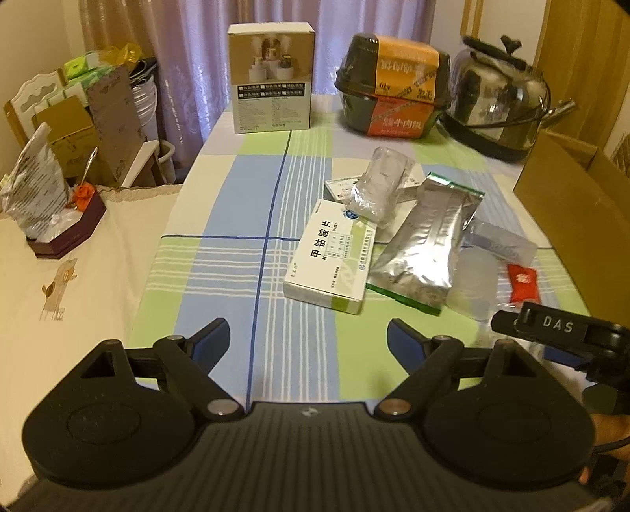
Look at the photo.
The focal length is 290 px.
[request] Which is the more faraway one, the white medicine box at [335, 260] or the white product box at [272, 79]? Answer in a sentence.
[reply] Of the white medicine box at [335, 260] and the white product box at [272, 79], the one sitting further away is the white product box.
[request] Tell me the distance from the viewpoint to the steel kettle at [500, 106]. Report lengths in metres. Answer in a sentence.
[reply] The camera is separated from the steel kettle at [500, 106] by 0.408 metres.
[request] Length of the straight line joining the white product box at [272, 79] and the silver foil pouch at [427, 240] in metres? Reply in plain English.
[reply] Straight-line distance, the white product box at [272, 79] to the silver foil pouch at [427, 240]: 0.335 metres.
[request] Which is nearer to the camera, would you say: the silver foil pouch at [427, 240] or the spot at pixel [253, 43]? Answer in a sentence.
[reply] Depth-wise, of the silver foil pouch at [427, 240] and the spot at pixel [253, 43], the nearer is the silver foil pouch at [427, 240].
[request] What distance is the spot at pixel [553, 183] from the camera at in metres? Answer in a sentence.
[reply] Relative to the camera, the spot at pixel [553, 183] sits at a depth of 0.307 metres.
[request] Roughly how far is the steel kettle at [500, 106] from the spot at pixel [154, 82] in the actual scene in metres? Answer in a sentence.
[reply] The distance separating the steel kettle at [500, 106] and the spot at pixel [154, 82] is roughly 1.452 metres.
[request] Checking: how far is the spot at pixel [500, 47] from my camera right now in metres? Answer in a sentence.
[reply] From where the picture was taken, the spot at pixel [500, 47] is about 0.596 metres away.
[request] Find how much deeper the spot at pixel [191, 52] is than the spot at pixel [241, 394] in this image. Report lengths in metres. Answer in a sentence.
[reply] The offset in depth of the spot at pixel [191, 52] relative to the spot at pixel [241, 394] is 0.896 metres.
